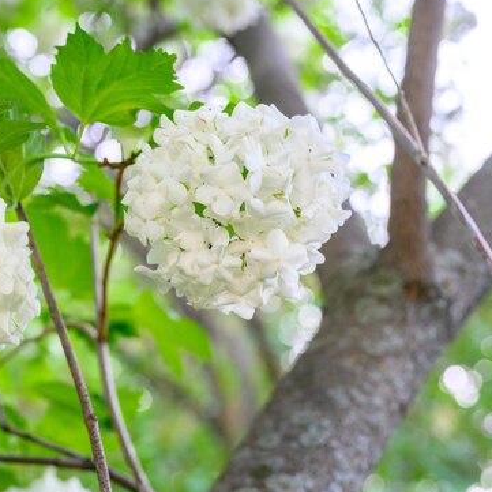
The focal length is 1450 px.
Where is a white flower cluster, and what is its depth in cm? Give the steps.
Position in the image: (236, 203)
Edges: (138, 239), (345, 162)
Apparent size = √((345 − 138)² + (239 − 162)²) = 221 px
Physical size ≈ 6.7 cm
Depth = focal length × physical size ÷ apparent size = 1450 × 6.7 ÷ 221 = 44.0 cm
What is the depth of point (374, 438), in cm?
61.8
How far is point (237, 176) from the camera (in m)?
0.431
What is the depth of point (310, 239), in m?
0.441
